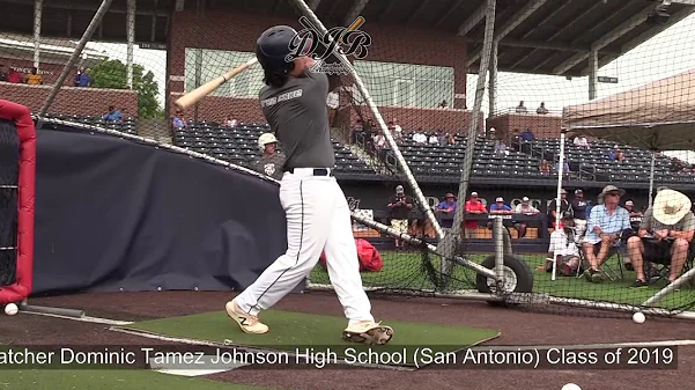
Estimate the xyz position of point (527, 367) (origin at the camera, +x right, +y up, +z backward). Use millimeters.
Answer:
(1004, -960, -3785)

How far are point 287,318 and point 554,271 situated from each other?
19.6 feet

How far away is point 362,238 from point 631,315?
6253mm

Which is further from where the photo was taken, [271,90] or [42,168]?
[42,168]

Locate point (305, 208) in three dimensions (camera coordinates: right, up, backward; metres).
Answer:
(-0.27, -0.09, -4.31)

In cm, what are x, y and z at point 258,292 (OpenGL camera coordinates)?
(-59, -64, -443)

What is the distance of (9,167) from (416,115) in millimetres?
13344

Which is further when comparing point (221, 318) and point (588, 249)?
point (588, 249)

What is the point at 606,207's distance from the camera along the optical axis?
10.0m

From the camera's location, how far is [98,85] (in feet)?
50.0

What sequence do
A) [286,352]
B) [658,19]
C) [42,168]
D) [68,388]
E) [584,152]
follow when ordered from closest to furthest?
[68,388] < [286,352] < [42,168] < [658,19] < [584,152]

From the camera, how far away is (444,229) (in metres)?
7.12

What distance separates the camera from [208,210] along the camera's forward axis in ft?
24.3

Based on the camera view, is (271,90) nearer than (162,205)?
Yes

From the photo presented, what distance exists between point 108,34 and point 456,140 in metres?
8.14

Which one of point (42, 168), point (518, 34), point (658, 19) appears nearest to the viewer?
point (42, 168)

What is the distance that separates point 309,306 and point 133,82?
38.5ft

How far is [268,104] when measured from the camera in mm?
4529

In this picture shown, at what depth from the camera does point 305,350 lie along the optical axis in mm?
4010

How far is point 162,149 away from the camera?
7325 millimetres

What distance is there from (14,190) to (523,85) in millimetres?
7391

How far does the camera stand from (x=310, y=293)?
7532 mm

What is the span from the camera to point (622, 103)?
9.18m
